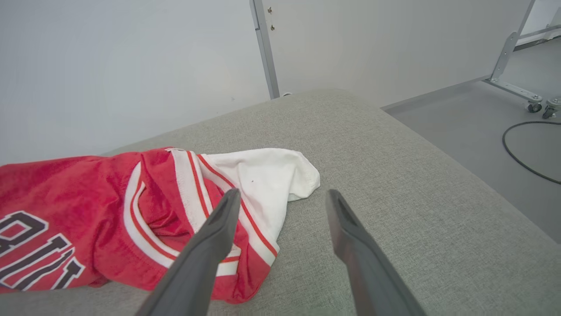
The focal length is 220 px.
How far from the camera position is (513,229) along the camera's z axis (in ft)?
0.565

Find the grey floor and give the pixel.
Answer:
[460, 118]

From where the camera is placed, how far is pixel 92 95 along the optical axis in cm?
46.7

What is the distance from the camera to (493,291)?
0.146 m

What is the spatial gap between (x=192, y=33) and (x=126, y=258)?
0.454 m

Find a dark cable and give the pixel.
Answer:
(503, 142)

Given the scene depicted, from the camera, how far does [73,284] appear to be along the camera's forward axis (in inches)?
6.16

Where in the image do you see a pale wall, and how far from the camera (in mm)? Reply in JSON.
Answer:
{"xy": [131, 66], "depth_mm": 458}

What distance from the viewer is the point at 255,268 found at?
6.72 inches

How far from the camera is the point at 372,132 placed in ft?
0.961

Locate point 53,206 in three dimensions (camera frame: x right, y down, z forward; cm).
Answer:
(-18.9, 4.1, 17.4)

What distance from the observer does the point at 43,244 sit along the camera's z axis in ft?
0.527

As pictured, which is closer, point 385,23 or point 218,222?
point 218,222

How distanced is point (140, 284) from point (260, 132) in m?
0.233

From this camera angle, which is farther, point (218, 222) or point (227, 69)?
point (227, 69)

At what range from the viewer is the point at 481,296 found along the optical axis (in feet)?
0.475

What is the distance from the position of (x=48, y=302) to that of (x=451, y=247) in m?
0.368

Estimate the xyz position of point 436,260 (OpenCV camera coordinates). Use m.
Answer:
(0.124, 0.081, 0.168)

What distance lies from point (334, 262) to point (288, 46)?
0.537m

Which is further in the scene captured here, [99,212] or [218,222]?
[99,212]
